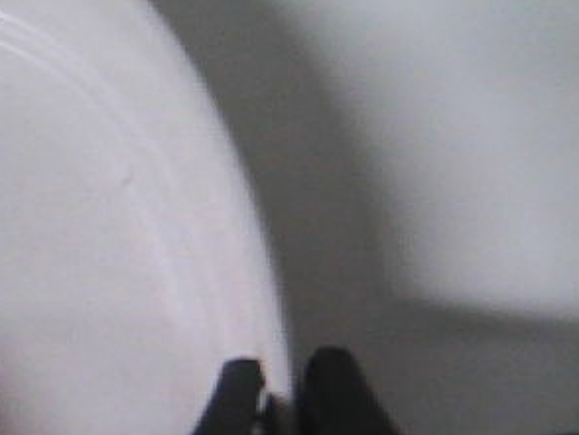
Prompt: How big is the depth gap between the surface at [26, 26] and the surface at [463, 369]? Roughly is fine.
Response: 2 centimetres

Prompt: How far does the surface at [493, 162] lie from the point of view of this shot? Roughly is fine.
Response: 15 centimetres

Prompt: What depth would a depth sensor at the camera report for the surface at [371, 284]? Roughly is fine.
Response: 15 centimetres

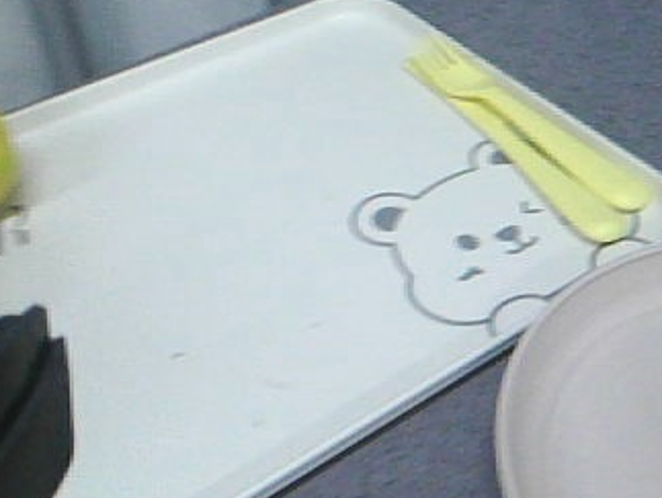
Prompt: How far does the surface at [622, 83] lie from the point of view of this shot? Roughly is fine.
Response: 51 centimetres

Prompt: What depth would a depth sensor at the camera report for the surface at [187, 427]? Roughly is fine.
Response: 37 centimetres

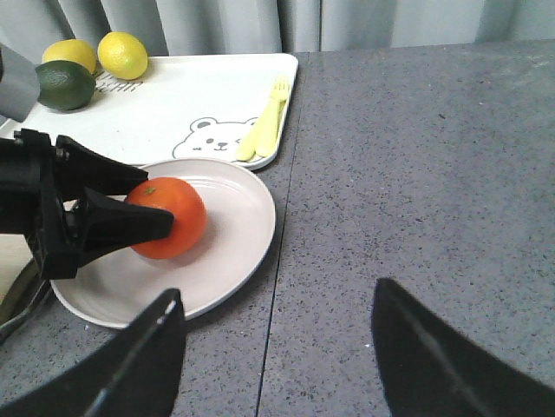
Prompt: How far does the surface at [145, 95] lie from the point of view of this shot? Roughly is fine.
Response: 61 centimetres

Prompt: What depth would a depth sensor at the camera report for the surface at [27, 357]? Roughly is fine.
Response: 33 centimetres

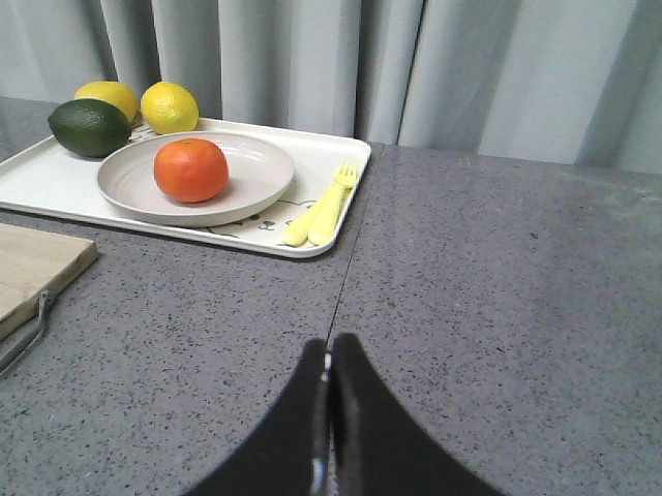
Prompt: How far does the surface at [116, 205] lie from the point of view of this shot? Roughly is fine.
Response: 46 centimetres

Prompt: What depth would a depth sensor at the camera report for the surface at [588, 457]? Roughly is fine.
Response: 30 centimetres

